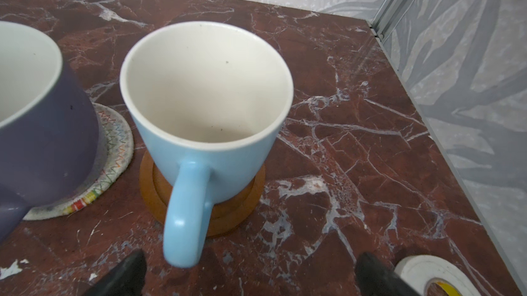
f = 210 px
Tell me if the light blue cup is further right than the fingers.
No
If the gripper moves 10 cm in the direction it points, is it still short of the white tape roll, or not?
No
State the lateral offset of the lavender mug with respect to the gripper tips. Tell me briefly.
Roughly 11.0 cm to the left.
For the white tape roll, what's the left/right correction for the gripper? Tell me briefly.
14.3 cm to the right, approximately.
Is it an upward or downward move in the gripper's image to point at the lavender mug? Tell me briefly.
Up, toward the lavender mug.
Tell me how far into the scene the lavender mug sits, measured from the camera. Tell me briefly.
I'd say 11.0 cm.
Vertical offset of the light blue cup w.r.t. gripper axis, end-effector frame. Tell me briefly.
5.3 cm up.
